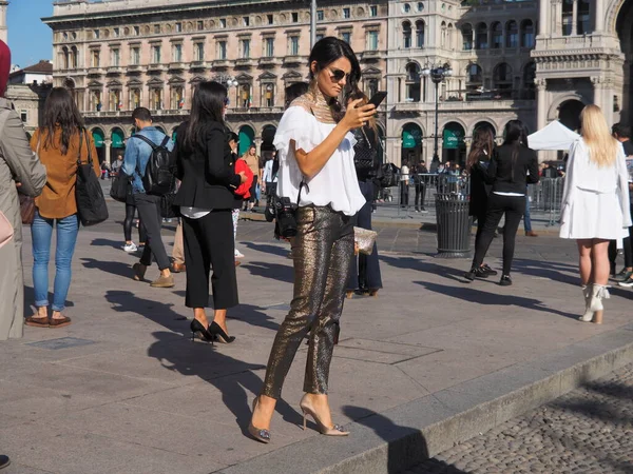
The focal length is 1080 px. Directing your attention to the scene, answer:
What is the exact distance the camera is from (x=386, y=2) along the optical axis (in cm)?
7394

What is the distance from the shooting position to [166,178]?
24.4 feet

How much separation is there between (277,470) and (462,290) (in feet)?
20.7

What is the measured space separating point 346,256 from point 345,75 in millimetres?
762

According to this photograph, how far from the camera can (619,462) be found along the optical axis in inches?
188

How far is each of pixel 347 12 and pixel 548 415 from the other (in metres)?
72.3

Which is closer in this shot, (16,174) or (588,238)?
(16,174)

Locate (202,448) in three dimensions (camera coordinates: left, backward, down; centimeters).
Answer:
(45, -425, 83)

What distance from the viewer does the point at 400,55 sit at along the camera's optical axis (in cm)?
7356

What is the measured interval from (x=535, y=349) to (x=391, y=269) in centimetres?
519

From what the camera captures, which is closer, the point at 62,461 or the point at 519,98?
the point at 62,461

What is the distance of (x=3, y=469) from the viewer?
3910 mm

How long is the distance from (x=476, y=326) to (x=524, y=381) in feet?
6.65

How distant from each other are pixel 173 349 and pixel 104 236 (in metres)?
10.4

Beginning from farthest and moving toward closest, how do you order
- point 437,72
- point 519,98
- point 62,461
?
point 519,98 → point 437,72 → point 62,461

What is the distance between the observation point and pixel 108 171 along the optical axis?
79.6 meters

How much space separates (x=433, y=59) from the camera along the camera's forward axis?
7144 centimetres

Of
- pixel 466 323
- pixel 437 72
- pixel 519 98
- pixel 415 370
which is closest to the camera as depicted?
pixel 415 370

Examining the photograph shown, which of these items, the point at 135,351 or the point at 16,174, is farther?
the point at 135,351

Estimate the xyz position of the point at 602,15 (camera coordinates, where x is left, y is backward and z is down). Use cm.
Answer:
(-1698, -6419, -1316)

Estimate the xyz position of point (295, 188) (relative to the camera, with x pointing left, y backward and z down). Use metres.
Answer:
(0.08, -4.47, -0.20)

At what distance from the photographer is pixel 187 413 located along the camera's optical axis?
4.83 meters

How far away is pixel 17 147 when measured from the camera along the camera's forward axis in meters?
4.32
